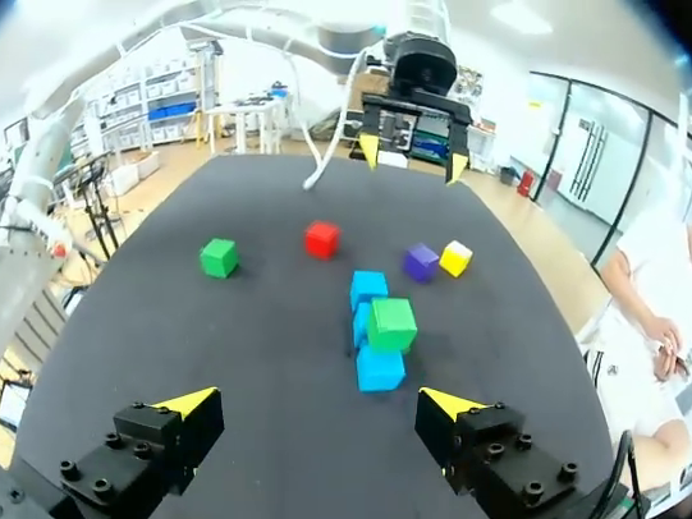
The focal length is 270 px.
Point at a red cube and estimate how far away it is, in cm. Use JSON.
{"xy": [322, 235], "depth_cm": 31.0}
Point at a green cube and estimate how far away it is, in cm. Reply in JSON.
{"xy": [390, 329], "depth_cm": 18.3}
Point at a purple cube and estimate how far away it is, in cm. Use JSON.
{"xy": [418, 261], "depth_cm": 29.9}
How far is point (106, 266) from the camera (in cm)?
27.9
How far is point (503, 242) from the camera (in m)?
0.425
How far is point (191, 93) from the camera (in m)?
2.957
